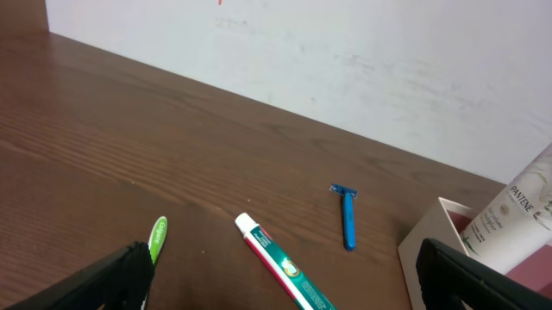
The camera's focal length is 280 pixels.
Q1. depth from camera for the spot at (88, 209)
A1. 27.3 centimetres.

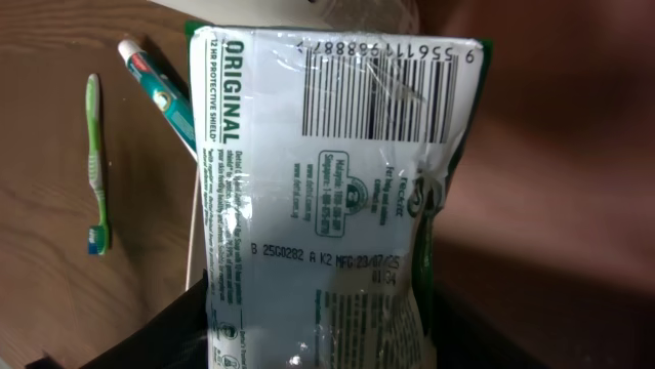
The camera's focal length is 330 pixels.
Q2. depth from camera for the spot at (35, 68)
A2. 40.4 centimetres.

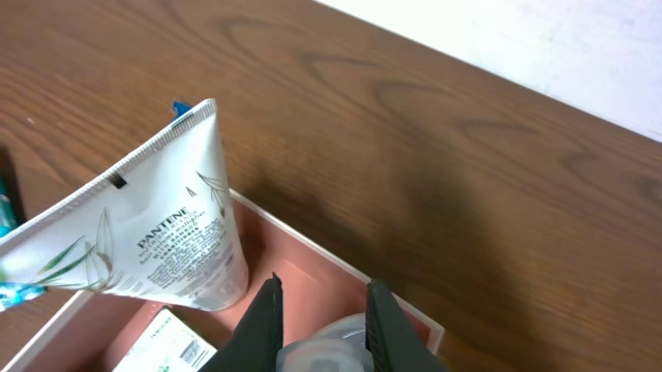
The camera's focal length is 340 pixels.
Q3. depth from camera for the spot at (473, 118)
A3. 39.5 centimetres.

